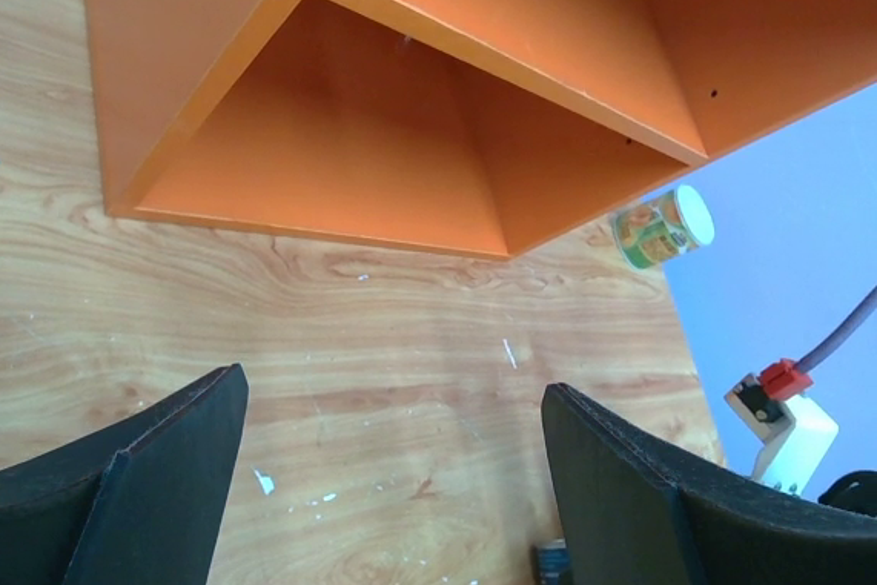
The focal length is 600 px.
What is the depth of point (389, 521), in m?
0.366
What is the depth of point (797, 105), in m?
0.370
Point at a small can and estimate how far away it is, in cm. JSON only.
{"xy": [670, 224], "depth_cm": 67.2}
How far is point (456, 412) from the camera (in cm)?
43.8
